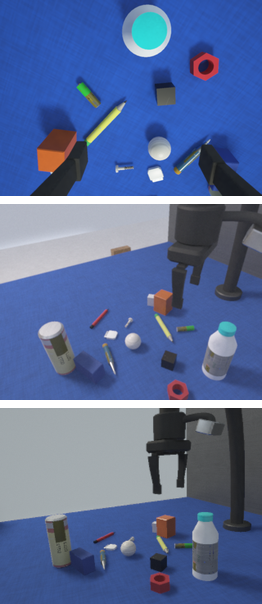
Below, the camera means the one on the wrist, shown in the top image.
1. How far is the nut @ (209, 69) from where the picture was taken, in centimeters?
28.5 centimeters.
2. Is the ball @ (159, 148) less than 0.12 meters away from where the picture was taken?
No.
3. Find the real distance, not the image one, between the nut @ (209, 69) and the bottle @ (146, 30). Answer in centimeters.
18.0 centimeters.
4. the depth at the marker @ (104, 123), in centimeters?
32.3 centimeters.
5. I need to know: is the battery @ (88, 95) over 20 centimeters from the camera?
Yes.
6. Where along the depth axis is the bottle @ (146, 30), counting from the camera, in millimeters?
147 millimeters.
